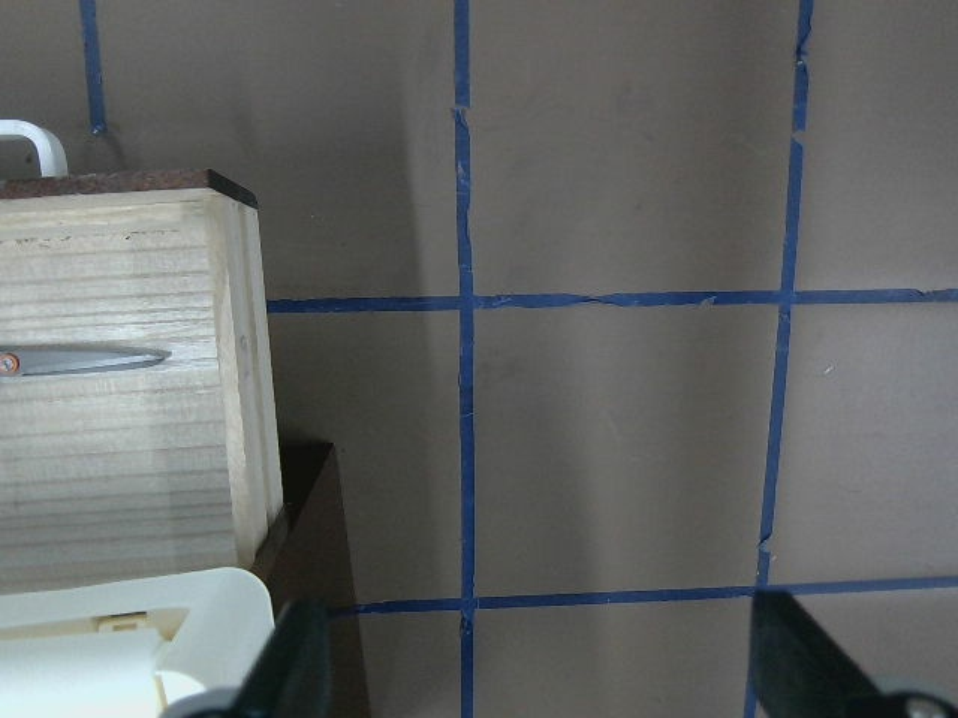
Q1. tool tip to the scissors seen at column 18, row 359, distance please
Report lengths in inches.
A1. approx 13.6 inches

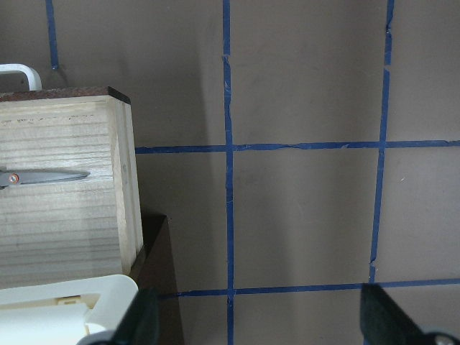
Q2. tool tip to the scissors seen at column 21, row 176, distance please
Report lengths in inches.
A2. approx 13.4 inches

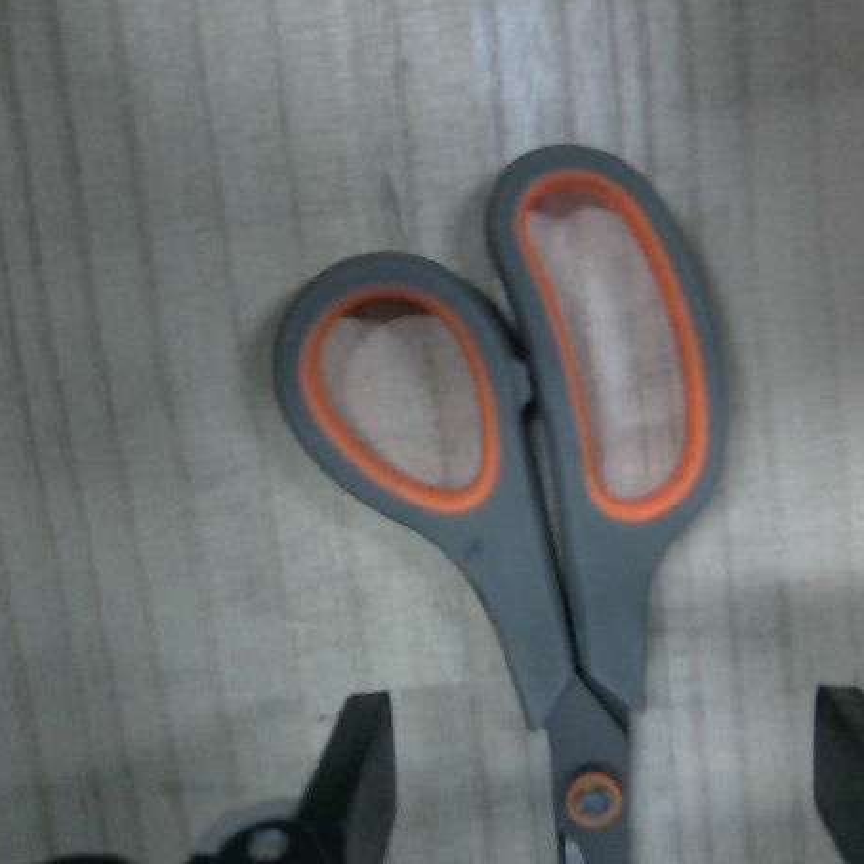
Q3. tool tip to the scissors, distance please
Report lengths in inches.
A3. approx 0.9 inches

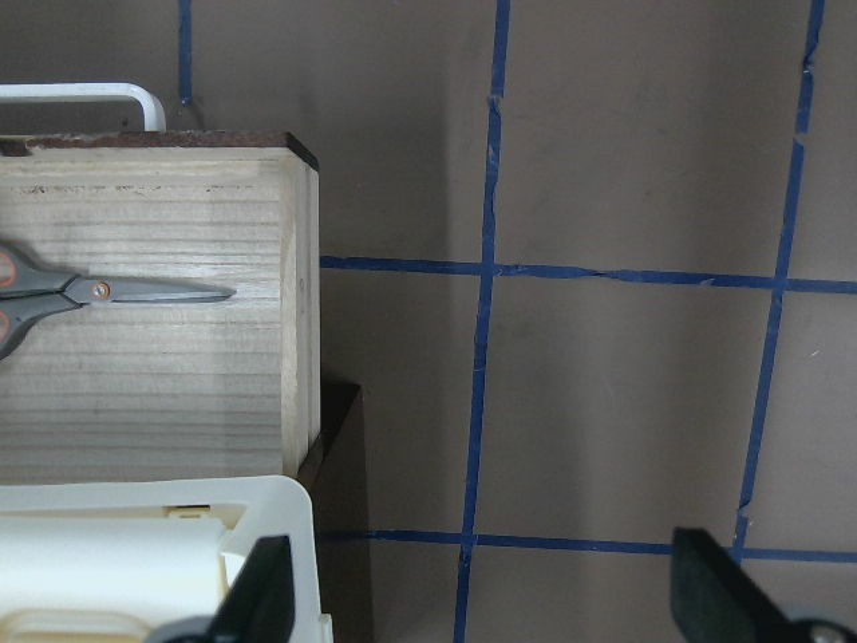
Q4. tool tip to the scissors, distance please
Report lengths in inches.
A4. approx 14.3 inches

